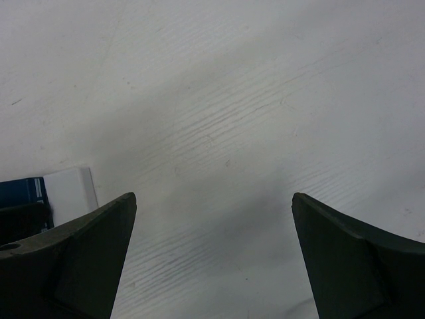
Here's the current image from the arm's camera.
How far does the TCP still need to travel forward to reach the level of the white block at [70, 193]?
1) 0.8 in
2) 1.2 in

1) 0.8 in

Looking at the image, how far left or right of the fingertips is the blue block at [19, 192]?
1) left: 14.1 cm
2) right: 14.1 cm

1) left: 14.1 cm

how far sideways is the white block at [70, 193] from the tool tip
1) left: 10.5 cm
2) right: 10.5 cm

1) left: 10.5 cm

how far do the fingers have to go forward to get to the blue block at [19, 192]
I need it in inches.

0.8 in.

